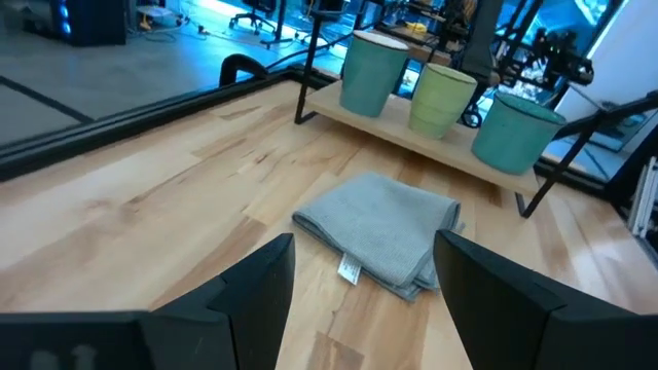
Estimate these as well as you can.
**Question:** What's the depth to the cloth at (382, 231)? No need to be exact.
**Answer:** around 14 in

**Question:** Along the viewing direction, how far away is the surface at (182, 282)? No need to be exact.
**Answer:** around 11 in

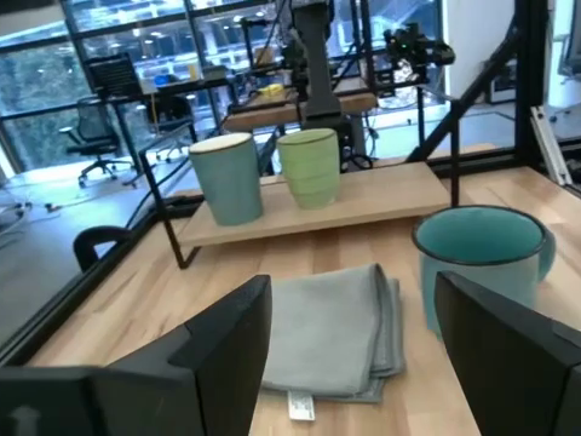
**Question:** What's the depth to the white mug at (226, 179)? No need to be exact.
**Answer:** around 22 in

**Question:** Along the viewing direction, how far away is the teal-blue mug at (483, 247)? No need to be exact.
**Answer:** around 15 in

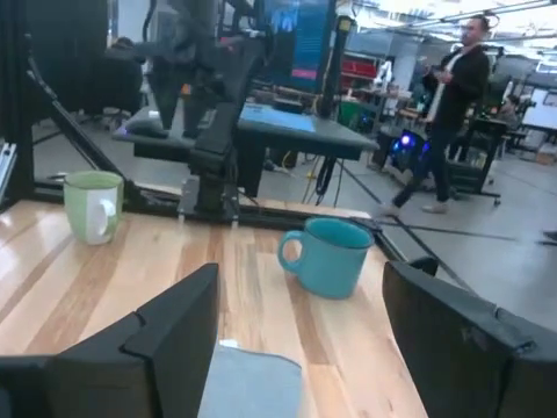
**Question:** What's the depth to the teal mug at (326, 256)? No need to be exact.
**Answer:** around 22 in

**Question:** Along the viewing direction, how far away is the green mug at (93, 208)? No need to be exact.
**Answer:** around 22 in

